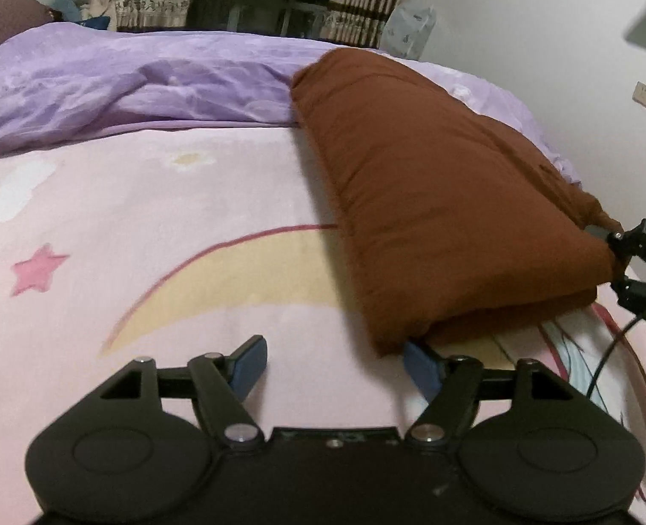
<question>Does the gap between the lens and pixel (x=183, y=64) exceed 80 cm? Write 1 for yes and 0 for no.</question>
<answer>0</answer>
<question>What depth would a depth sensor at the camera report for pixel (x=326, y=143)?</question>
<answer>24.3 cm</answer>
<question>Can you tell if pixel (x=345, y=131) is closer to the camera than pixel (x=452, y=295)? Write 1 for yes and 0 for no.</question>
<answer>0</answer>
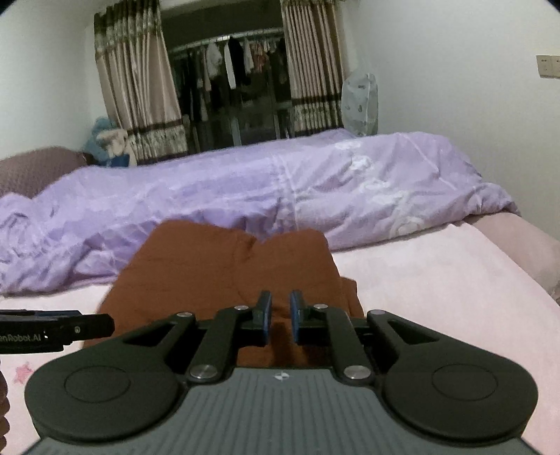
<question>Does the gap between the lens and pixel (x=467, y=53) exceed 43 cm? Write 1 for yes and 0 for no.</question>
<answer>1</answer>
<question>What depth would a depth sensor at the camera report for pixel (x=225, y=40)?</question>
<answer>233.8 cm</answer>
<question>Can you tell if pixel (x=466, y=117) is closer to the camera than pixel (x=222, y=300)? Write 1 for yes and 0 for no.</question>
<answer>0</answer>
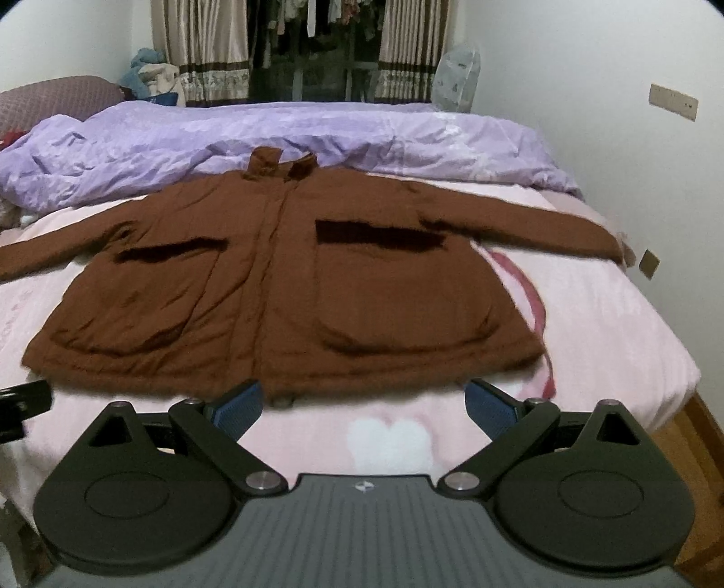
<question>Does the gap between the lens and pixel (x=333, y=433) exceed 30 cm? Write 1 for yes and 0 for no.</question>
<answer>0</answer>
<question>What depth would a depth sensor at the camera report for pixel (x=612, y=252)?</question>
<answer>51.4 cm</answer>
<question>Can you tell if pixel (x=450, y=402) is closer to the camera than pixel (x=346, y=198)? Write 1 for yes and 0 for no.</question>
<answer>1</answer>
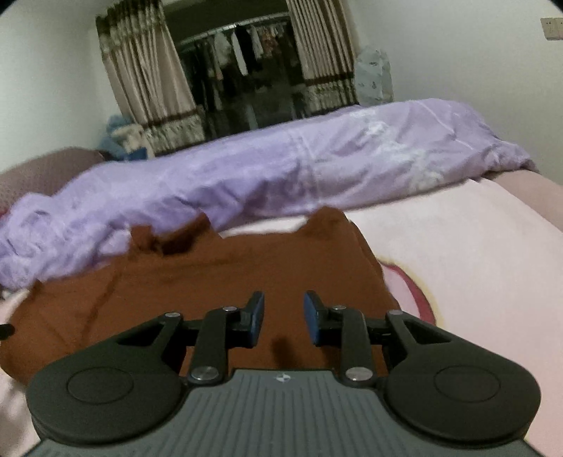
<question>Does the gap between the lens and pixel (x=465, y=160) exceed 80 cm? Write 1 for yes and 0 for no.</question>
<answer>0</answer>
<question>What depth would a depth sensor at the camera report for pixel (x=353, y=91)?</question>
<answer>214.9 cm</answer>
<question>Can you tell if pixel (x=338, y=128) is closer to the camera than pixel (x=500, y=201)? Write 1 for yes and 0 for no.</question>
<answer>0</answer>
